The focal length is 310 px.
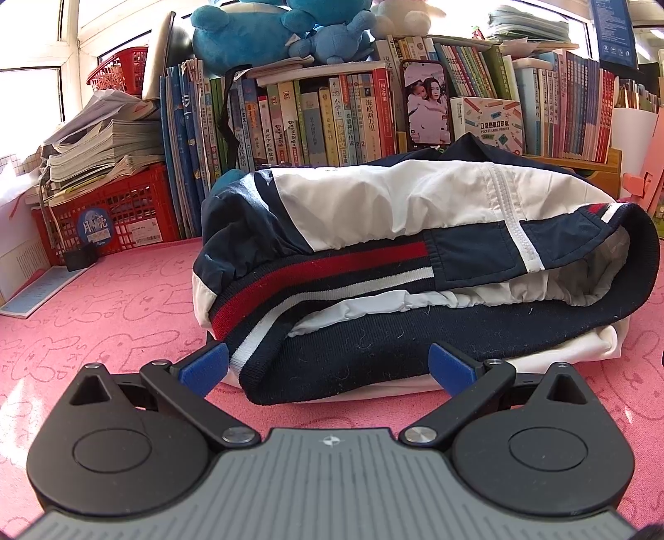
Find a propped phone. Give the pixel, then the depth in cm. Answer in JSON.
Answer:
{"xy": [427, 108], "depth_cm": 44.1}

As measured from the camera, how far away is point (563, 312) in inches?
6.67

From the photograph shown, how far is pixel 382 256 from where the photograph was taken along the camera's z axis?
21.3cm

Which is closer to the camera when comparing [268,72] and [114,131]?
[114,131]

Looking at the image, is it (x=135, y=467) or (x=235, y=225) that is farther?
(x=235, y=225)

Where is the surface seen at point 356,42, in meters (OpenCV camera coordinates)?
(0.040, -0.366, 0.402)

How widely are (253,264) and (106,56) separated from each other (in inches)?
33.77

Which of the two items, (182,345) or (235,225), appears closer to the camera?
(235,225)

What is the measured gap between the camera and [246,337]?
16.1 centimetres

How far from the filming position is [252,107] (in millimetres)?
429

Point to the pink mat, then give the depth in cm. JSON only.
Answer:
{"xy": [103, 308], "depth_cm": 29.8}

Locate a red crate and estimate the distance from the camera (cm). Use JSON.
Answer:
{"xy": [112, 216], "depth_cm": 44.2}

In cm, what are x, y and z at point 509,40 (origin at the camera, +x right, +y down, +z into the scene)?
(32.0, -41.1, 37.0)

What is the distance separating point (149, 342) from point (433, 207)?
26.3cm

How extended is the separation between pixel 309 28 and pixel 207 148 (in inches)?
10.26

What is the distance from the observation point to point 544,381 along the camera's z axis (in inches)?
2.77

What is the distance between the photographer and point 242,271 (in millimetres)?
176

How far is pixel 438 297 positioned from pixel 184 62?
1.545 feet

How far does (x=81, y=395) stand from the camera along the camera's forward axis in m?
0.063

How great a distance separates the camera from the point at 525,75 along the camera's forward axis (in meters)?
0.392
